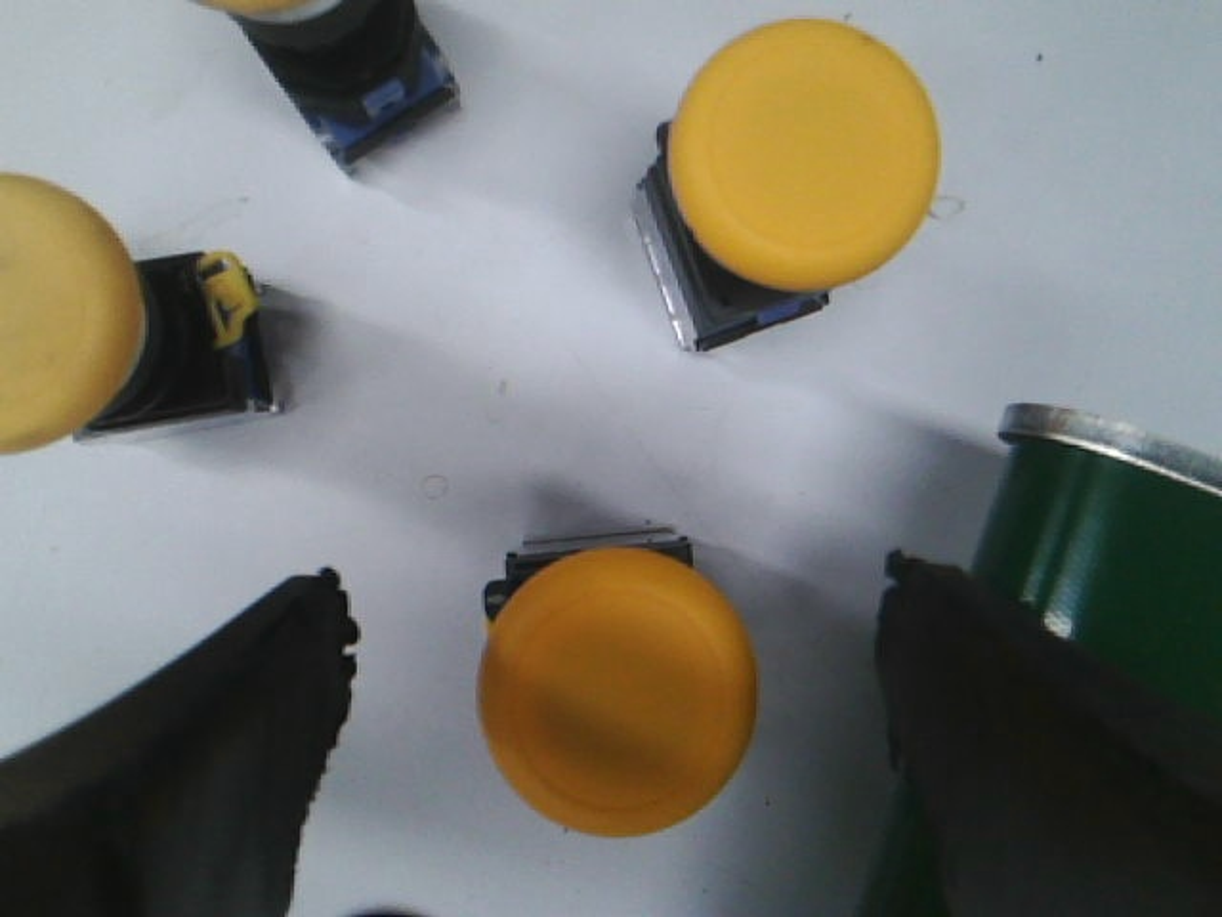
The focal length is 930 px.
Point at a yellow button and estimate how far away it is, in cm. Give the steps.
Location: (804, 132)
Edge pixels: (669, 154), (938, 154)
Apparent size = 938 - 669 = 269 px
True size ≈ 3.8 cm
Depth = focal length × true size / apparent size = 930 × 3.8 / 269 = 13.1 cm
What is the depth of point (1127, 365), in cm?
21.1
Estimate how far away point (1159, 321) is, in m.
0.212
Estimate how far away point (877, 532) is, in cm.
20.6
